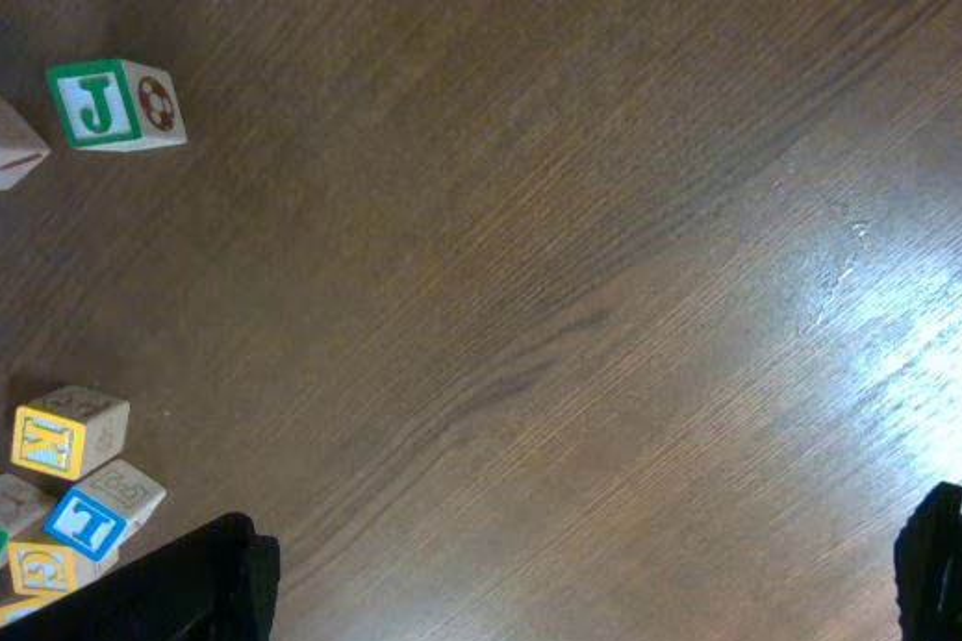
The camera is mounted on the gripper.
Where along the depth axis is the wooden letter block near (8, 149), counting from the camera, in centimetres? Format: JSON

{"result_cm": 24.6}

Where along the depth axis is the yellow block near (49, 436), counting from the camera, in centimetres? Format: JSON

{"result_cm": 27.0}

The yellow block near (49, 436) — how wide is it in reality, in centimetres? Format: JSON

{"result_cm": 3.0}

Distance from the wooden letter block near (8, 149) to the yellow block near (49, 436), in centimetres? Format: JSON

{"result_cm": 12.5}

